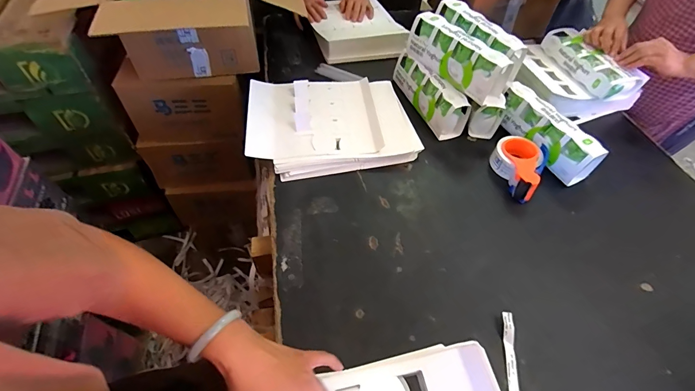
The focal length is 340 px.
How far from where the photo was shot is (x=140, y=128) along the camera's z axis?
994 mm

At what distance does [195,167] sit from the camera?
1135 mm

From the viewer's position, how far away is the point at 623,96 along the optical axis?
2.890 ft

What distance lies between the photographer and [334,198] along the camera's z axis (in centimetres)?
71.1

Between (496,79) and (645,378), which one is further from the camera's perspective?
(496,79)

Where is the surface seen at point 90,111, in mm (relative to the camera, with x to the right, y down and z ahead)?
(-751, -246, 988)

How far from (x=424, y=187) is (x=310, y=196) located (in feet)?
0.811

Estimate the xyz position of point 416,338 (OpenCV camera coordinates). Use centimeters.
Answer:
(11.3, 23.4, 55.2)

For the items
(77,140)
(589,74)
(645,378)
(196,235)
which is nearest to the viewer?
(645,378)

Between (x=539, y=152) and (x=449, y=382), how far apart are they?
538 millimetres

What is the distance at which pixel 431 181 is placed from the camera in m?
0.751

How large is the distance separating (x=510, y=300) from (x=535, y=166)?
30.0 cm

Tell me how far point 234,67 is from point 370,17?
47.5cm

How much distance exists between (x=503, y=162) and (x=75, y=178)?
4.443 ft

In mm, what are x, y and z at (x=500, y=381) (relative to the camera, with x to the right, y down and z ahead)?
(236, 286, 521)

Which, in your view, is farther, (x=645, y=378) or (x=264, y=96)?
(x=264, y=96)

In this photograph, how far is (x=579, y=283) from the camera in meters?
0.623

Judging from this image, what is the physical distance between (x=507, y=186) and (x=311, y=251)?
46.4cm

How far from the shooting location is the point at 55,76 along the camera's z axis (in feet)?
2.871

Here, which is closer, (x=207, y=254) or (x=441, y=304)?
(x=441, y=304)

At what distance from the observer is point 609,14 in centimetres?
93.9

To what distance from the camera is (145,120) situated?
3.210ft

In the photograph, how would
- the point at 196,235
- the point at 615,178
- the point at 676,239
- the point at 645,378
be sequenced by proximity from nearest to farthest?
the point at 645,378
the point at 676,239
the point at 615,178
the point at 196,235
